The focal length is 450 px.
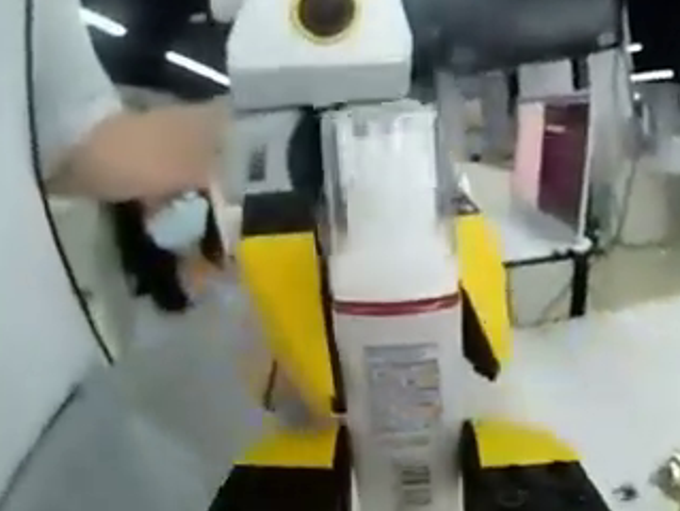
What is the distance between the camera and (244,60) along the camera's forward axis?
0.547ft

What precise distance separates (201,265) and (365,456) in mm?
874

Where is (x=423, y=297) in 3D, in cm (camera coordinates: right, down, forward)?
(1.7, 0.9, 9.4)

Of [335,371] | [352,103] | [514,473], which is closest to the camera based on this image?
[514,473]

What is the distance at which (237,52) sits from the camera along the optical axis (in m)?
0.166

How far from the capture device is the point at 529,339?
0.651 meters

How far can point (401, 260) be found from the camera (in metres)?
0.094

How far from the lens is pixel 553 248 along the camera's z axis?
0.657 m

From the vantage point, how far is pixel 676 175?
8.478ft

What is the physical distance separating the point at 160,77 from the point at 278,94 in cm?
494.0

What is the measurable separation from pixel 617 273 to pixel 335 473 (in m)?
3.160

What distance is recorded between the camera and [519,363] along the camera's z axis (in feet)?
1.939

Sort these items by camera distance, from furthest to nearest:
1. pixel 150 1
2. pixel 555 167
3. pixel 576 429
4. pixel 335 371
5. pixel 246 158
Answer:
pixel 150 1
pixel 555 167
pixel 576 429
pixel 246 158
pixel 335 371

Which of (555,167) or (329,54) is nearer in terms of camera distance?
(329,54)

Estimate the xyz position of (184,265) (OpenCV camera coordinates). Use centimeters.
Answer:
(-32.6, 2.3, 90.7)

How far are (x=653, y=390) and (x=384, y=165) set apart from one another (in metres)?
0.558

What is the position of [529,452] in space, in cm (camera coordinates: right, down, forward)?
(4.0, 4.4, 8.6)

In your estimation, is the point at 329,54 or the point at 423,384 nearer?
the point at 423,384

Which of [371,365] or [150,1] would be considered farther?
[150,1]

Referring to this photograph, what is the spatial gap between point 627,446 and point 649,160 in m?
3.386

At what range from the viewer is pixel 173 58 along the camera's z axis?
4.308 meters

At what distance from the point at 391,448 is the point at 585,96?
68.6 centimetres

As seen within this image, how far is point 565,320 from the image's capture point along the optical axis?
693mm
